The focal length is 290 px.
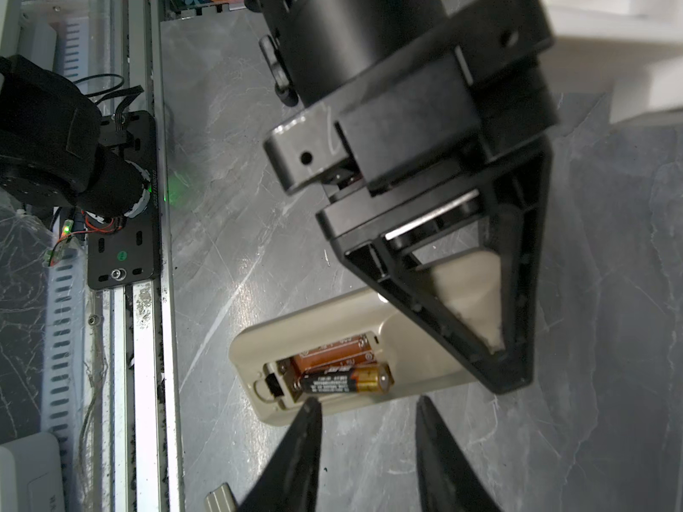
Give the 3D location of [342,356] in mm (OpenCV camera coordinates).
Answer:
(1, 42, 129)

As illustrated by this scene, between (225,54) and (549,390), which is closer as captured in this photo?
(549,390)

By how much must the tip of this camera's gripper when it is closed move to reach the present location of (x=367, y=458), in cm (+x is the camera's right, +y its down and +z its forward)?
(2.0, 14.1, 19.4)

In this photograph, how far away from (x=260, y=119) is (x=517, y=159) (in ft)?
1.207

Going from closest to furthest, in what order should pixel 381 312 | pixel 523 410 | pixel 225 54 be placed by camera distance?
pixel 381 312, pixel 523 410, pixel 225 54

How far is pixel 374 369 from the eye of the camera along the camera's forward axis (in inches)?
4.61

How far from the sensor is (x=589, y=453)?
274 mm

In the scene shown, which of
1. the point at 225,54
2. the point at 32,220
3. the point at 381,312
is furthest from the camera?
the point at 225,54

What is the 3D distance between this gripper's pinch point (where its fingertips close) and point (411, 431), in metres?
0.238

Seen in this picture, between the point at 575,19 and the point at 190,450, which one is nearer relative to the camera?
the point at 575,19

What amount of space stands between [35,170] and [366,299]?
274mm

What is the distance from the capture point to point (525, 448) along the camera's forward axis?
27.9 cm

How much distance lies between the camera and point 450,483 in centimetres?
6.1

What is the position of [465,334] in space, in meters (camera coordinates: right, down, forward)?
(0.043, 0.025, 0.096)

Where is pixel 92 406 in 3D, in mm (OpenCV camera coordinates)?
(-245, 139, 314)

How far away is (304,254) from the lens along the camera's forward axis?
336mm

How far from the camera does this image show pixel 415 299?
0.093 m

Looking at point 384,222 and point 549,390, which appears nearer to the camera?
point 384,222

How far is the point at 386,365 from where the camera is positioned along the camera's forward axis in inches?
4.65

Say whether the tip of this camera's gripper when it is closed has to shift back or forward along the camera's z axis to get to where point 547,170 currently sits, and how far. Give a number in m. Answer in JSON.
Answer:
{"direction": "back", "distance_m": 0.025}

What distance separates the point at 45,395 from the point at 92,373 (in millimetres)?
47

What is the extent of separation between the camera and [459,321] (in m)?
0.102

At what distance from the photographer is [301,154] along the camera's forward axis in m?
0.065

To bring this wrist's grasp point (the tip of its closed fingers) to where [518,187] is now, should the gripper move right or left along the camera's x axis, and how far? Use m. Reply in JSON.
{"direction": "right", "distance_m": 0.041}

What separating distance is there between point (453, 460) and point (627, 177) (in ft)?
1.451

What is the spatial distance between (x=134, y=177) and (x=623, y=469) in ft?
1.910

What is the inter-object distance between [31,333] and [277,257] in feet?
0.851
